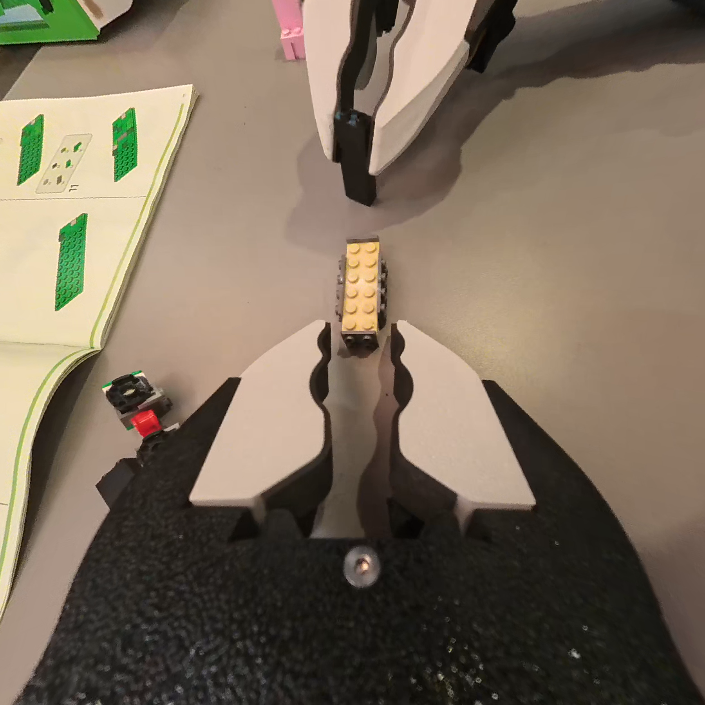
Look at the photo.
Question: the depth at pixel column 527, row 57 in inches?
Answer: 7.6 inches.

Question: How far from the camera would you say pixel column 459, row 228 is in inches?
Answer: 6.5 inches.

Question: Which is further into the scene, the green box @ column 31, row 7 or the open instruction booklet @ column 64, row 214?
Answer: The green box.

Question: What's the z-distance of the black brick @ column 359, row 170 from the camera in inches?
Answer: 6.1 inches.

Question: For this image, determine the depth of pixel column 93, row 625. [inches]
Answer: 1.9 inches.

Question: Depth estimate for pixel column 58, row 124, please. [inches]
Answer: 9.5 inches.

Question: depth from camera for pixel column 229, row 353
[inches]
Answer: 6.4 inches.

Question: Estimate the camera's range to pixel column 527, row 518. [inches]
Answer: 2.4 inches.

